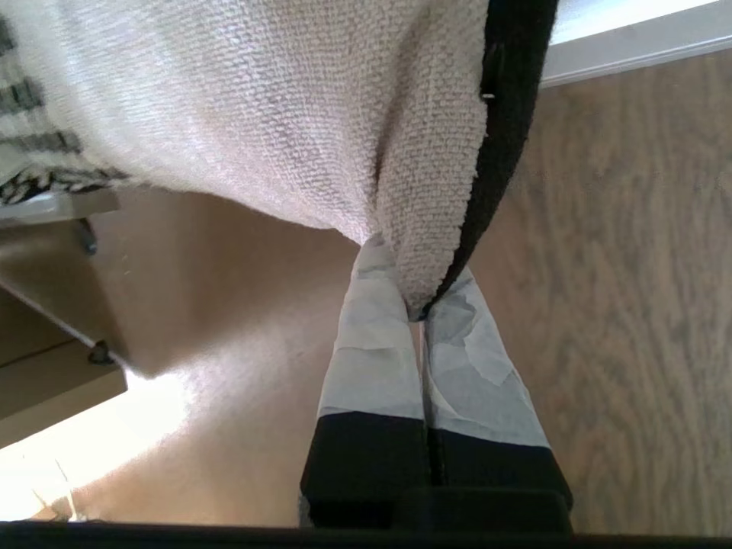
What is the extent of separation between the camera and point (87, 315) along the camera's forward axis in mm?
824

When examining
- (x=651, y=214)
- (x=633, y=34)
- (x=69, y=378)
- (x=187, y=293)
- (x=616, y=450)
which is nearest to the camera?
(x=633, y=34)

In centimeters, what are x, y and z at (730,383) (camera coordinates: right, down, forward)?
(19.3, 5.8, 25.9)

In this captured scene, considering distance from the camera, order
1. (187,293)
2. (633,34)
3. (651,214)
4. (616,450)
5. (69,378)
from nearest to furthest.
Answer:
(633,34), (651,214), (616,450), (187,293), (69,378)

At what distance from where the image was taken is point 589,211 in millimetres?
277

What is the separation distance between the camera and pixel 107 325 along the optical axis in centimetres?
78.1

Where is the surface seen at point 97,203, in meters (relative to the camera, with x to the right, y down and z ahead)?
(-0.345, -0.092, 0.628)

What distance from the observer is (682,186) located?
0.246 metres

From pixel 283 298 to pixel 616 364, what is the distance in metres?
0.295

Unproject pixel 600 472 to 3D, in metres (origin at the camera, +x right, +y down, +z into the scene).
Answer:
(0.155, 0.130, 0.323)

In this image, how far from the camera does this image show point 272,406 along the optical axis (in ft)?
1.801

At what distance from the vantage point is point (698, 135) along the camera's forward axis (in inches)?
9.26

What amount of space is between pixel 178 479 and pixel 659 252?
0.781 m

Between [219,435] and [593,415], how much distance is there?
19.48 inches

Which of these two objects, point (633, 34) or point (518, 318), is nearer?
point (633, 34)

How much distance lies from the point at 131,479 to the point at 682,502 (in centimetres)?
95.4

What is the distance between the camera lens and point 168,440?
766 millimetres

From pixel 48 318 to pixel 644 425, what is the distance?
38.42 inches

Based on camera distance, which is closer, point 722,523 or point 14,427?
point 722,523

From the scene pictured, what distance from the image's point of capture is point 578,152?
27.1cm

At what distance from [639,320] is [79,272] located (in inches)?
31.55

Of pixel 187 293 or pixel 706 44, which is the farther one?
pixel 187 293

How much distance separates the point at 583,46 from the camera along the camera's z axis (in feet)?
0.732
